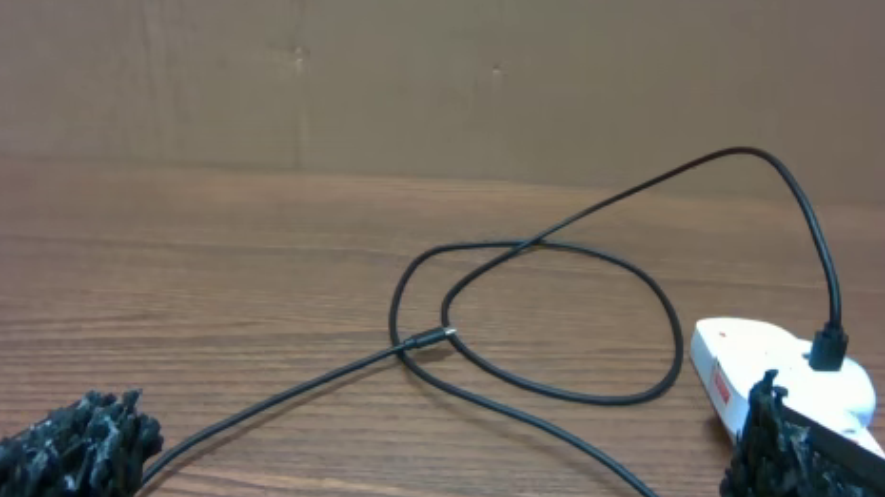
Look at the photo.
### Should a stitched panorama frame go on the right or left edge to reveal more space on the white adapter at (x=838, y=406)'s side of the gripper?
Right.

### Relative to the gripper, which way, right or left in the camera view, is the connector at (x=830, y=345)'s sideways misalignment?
Right.

